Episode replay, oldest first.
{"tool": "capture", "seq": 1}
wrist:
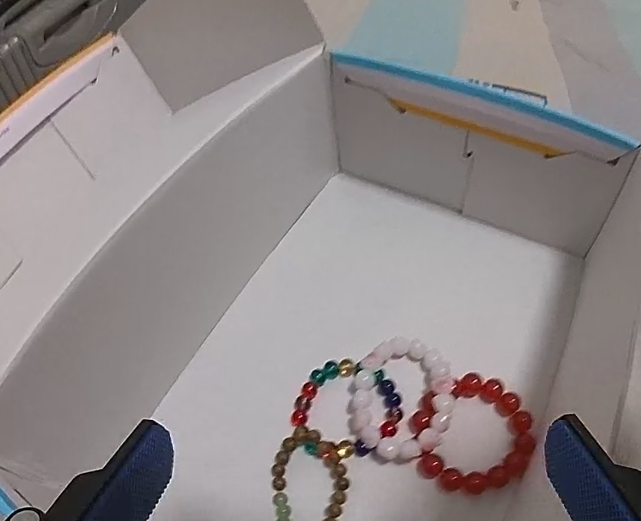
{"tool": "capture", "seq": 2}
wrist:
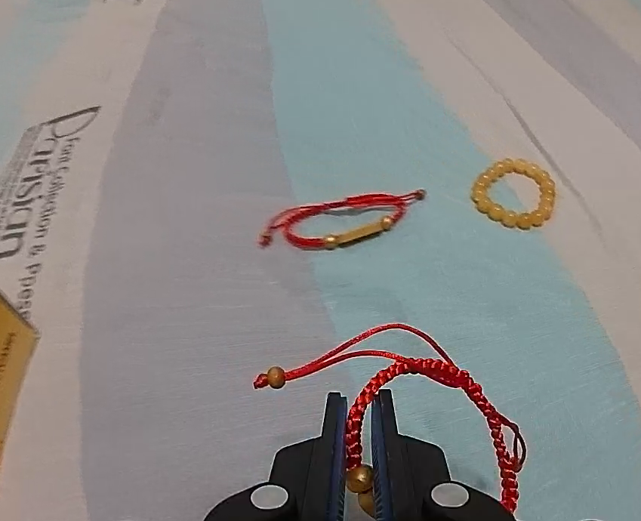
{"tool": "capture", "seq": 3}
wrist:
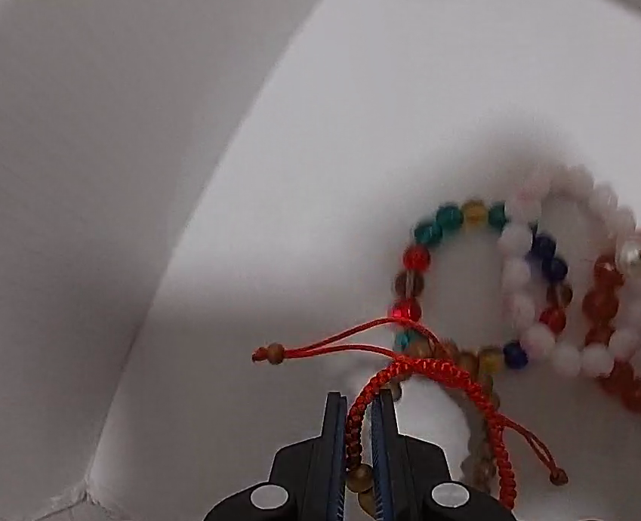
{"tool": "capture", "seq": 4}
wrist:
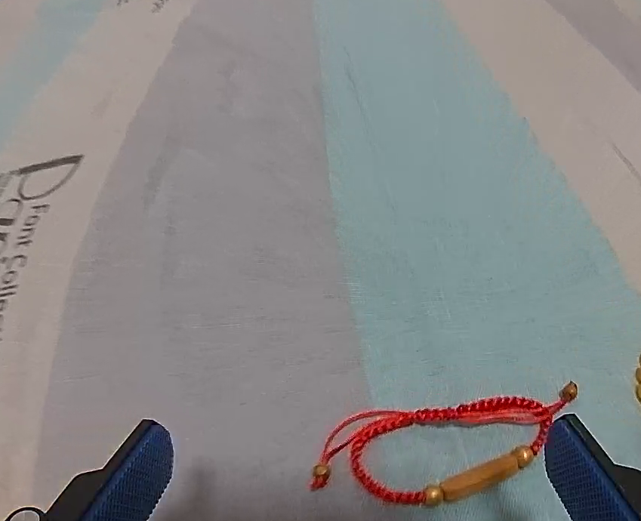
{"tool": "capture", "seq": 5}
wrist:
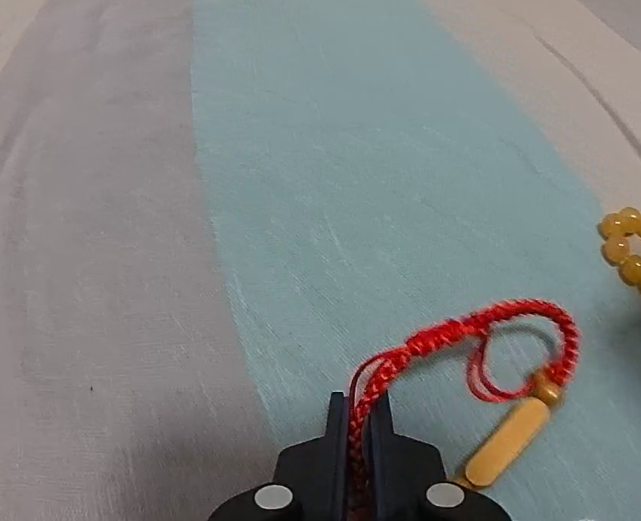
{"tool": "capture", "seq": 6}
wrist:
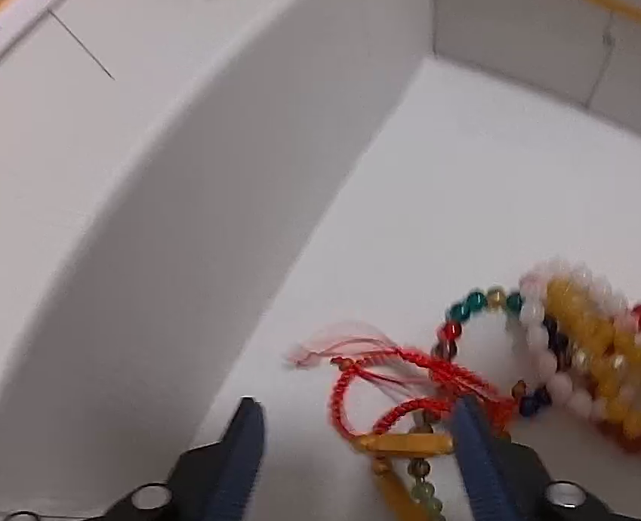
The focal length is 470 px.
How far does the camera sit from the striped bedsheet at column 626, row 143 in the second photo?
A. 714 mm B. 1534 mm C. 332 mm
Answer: C
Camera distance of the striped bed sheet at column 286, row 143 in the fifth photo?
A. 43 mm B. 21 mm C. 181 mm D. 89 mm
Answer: C
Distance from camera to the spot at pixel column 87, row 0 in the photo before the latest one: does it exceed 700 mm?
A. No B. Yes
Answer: A
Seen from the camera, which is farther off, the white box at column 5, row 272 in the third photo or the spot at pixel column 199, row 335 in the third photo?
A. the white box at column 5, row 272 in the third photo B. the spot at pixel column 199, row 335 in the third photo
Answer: B
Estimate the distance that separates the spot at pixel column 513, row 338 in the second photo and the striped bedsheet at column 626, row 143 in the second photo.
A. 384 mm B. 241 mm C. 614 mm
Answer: B
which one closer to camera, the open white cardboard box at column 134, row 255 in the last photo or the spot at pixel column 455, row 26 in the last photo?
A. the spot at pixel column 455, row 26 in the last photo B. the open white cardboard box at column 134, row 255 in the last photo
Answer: B
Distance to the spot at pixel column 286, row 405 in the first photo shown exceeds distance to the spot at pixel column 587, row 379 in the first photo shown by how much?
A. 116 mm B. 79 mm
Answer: B
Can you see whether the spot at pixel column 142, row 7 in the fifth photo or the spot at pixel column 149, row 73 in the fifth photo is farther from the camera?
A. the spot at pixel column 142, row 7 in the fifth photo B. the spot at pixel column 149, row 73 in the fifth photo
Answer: A
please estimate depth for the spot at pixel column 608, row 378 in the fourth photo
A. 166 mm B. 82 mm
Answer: A
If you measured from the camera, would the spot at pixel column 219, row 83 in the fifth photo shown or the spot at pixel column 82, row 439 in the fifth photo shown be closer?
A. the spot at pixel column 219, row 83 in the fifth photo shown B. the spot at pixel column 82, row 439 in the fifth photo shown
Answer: B
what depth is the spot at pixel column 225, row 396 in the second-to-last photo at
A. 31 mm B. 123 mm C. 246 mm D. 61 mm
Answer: B
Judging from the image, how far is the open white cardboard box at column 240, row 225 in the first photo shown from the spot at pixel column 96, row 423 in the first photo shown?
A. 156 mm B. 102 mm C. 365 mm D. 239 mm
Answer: A
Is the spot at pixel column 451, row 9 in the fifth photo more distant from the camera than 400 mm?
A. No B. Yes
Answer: A
